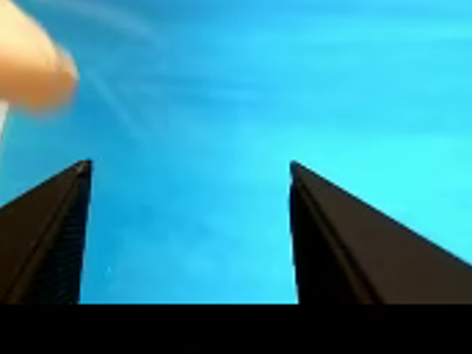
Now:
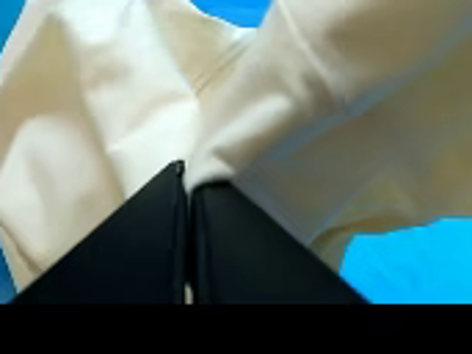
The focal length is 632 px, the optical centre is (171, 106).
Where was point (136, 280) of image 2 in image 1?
on the gripper
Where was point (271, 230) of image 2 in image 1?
on the gripper
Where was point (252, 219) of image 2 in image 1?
on the gripper
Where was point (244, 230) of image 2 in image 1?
on the gripper
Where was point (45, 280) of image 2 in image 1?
on the gripper
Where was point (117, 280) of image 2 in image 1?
on the gripper
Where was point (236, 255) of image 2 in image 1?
on the gripper
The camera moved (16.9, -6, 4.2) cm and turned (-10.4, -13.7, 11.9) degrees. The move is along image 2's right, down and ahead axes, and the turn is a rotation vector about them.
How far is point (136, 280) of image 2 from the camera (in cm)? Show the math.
In image 1: it moves with the camera, so can't triangulate
Estimated depth ≈ 10.3 cm
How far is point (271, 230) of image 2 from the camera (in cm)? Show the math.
In image 1: it moves with the camera, so can't triangulate
Estimated depth ≈ 12.3 cm
